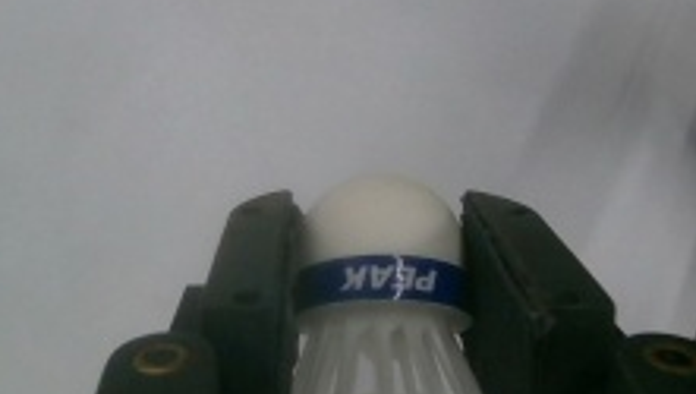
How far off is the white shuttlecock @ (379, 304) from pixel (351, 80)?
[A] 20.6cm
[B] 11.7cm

A

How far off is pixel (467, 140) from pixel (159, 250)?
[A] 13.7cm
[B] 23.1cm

A

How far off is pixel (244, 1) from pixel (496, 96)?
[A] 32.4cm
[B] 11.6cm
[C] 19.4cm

B

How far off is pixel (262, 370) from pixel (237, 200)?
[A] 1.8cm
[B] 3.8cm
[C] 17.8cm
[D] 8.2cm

C

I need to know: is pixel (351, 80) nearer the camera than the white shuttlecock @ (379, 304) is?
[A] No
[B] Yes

A

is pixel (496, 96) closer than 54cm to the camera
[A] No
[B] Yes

B

